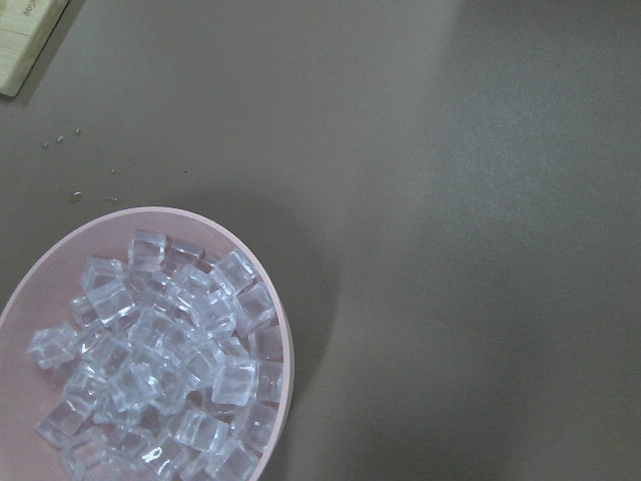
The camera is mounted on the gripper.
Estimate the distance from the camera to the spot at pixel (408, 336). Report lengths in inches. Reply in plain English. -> Relative to the camera, the spot at pixel (408, 336) sits at a depth of 13.1in.
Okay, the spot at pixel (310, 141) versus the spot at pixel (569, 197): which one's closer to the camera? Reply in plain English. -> Of the spot at pixel (310, 141) and the spot at pixel (569, 197), nearest the camera position is the spot at pixel (569, 197).
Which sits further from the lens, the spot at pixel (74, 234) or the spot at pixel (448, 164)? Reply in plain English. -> Between the spot at pixel (448, 164) and the spot at pixel (74, 234), the more distant from the lens is the spot at pixel (448, 164).
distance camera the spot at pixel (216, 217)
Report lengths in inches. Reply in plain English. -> The estimated depth of the spot at pixel (216, 217) from the camera is 15.5in.
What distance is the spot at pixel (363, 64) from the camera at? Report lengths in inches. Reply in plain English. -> The estimated depth of the spot at pixel (363, 64) from the camera is 15.9in.
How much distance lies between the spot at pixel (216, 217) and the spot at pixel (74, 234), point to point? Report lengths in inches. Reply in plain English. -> Between the spot at pixel (216, 217) and the spot at pixel (74, 234), the distance is 4.6in.
